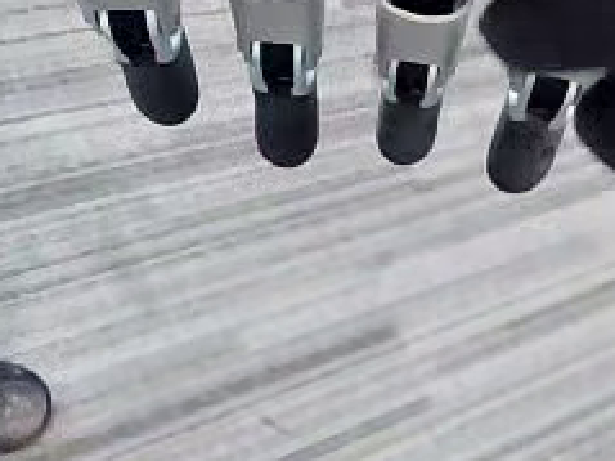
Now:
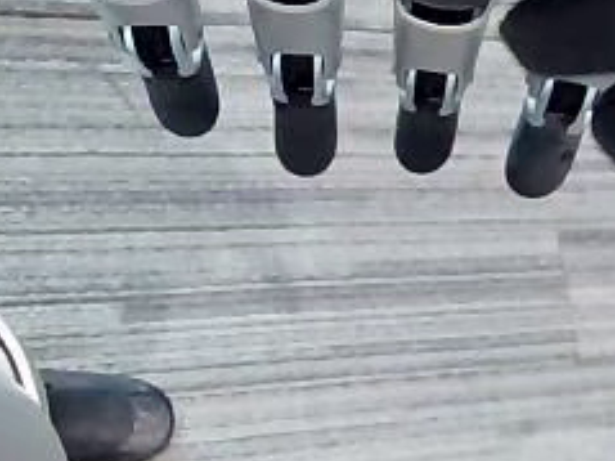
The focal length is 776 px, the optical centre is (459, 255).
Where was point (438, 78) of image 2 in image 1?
moved
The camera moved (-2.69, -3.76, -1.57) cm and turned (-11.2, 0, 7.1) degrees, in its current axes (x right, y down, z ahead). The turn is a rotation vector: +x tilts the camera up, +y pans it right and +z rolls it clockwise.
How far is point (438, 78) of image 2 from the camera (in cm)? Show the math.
Same point in image 1: it moved, so can't triangulate
Depth ≈ 17.5 cm
